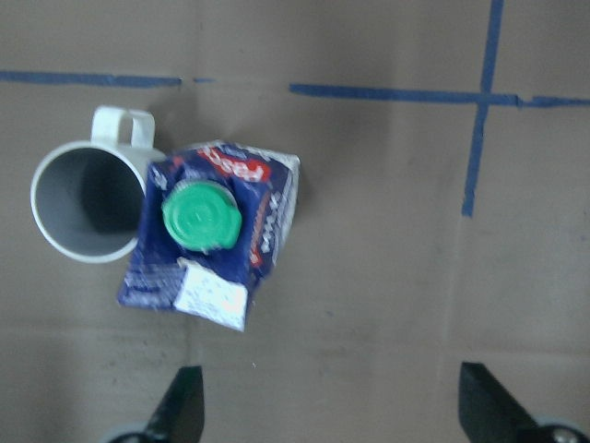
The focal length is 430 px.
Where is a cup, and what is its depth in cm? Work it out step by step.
Position in the image: (83, 202)
Edges: (70, 257), (115, 107)
Apparent size = √((115 - 70)² + (257 - 107)²) = 157 px
Physical size ≈ 12.2 cm
Depth = focal length × physical size / apparent size = 430 × 12.2 / 157 = 33.4 cm
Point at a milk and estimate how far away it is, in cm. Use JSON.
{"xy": [213, 231], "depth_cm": 22.7}
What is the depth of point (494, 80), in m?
0.381
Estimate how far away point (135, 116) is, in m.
0.355
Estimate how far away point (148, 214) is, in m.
0.236
